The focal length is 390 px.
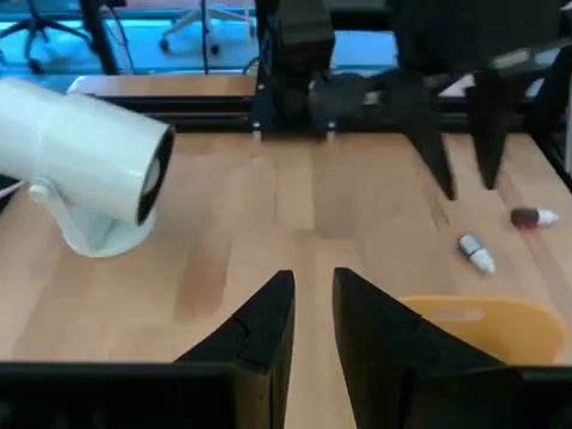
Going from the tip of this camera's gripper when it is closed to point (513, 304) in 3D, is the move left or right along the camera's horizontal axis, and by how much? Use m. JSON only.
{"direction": "right", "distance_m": 0.165}

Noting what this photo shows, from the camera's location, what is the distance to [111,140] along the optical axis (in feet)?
1.112

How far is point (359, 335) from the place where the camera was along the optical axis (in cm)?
8.0

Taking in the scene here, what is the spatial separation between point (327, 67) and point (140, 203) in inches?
12.24

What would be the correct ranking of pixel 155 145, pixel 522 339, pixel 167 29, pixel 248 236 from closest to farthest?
pixel 522 339
pixel 155 145
pixel 248 236
pixel 167 29

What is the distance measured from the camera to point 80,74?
2.560 meters

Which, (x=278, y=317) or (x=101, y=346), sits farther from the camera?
(x=101, y=346)

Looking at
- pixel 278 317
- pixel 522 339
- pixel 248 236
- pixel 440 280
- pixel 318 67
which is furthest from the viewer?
pixel 318 67

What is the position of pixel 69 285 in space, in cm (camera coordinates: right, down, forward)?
(-22.6, 7.4, 39.7)

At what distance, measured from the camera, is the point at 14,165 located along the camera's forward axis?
33.4cm

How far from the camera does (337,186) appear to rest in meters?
0.501

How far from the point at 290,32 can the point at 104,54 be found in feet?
6.252

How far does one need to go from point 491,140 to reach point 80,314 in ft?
1.273

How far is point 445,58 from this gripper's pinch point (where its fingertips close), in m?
0.184

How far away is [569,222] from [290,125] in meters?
0.371

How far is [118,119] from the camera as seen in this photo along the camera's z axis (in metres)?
0.351

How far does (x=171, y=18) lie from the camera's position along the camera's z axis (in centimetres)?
312.2

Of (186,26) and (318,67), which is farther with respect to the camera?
(186,26)

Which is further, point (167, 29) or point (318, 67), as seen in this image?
point (167, 29)

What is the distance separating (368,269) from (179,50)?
9.283 feet

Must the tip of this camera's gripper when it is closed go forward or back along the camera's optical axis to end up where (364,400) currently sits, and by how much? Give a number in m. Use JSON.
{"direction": "back", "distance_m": 0.032}

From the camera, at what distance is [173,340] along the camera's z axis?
1.169 feet

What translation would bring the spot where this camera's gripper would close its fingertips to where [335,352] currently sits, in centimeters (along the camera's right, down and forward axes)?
(3.6, 10.5, 23.9)

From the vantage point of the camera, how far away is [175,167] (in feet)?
1.729

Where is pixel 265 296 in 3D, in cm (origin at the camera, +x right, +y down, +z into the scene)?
(-0.5, 1.8, 8.4)

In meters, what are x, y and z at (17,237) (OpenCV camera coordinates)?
(-0.313, 0.027, 0.441)

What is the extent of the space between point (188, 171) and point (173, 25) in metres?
2.983
